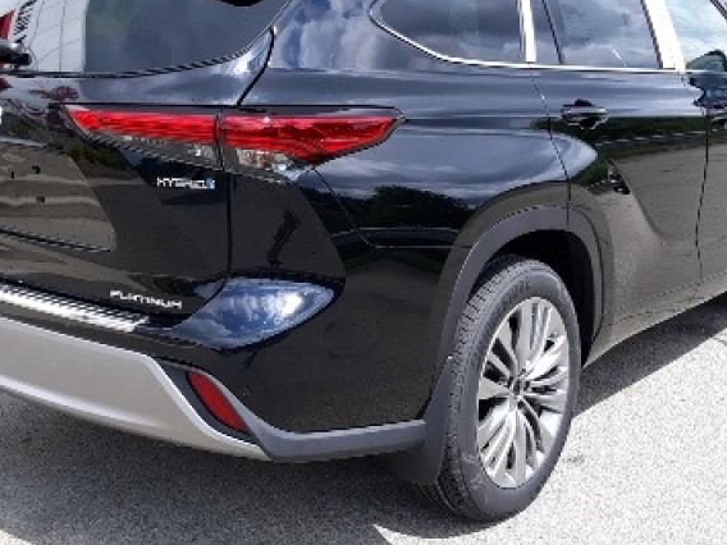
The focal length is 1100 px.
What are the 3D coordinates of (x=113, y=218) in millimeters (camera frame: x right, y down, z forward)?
(-647, -140, 2818)

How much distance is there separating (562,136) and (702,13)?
167 centimetres

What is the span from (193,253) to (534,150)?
1.15 meters

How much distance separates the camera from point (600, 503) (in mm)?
3605

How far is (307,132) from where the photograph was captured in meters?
2.70

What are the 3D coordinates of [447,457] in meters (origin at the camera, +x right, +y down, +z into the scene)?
(0.23, 0.52, 3.15)

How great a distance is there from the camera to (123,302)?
2.85 metres

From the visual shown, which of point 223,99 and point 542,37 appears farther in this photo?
point 542,37

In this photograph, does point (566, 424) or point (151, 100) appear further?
point (566, 424)

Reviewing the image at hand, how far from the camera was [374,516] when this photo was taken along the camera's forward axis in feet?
11.3

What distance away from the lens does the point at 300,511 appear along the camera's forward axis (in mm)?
3489

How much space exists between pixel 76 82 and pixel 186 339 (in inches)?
29.8

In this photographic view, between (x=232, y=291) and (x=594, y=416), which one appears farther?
(x=594, y=416)

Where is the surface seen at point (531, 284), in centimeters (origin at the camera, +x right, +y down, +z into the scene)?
(51, 4, 337)

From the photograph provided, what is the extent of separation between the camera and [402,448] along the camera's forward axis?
301 centimetres

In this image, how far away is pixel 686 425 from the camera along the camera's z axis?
429cm

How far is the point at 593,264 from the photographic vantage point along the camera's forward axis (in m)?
3.67

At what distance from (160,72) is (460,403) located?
123 cm

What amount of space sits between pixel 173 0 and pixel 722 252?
9.04 ft

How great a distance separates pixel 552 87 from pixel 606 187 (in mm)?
405

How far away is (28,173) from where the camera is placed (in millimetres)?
2977

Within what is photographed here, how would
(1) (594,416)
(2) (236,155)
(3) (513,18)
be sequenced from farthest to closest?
1. (1) (594,416)
2. (3) (513,18)
3. (2) (236,155)

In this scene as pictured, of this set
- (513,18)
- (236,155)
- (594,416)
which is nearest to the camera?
(236,155)
